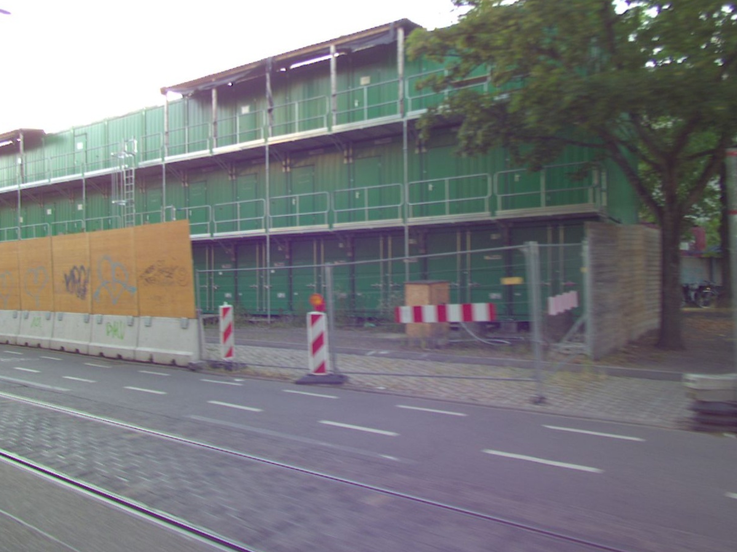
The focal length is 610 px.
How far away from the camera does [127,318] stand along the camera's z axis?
13.7m

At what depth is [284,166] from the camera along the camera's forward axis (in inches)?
807

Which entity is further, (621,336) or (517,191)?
(517,191)

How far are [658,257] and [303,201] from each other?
10.3 meters

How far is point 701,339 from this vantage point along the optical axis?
13363 millimetres

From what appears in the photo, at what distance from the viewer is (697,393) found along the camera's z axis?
850cm

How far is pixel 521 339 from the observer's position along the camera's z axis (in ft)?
48.4

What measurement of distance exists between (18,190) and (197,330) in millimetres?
22315

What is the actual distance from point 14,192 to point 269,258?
16943mm

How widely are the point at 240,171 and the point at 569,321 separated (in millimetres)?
12713

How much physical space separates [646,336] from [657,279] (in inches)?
70.6

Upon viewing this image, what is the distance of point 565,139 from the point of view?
44.3 ft

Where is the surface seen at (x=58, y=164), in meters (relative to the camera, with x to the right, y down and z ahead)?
(-14.43, -5.07, 27.15)

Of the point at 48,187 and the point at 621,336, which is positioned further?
the point at 48,187

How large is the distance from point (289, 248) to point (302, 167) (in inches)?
105

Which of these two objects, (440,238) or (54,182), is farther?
(54,182)

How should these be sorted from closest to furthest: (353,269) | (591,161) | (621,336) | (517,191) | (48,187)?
(621,336) < (591,161) < (517,191) < (353,269) < (48,187)

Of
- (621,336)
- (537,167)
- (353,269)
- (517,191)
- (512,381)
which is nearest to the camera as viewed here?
(512,381)

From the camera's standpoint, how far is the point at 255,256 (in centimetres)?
2126

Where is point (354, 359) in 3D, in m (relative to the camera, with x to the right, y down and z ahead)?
(-0.31, 1.64, 12.40)

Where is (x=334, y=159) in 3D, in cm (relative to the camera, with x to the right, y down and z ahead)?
(-113, -363, 1963)

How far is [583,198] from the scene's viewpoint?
1602 cm

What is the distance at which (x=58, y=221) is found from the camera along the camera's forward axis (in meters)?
27.1
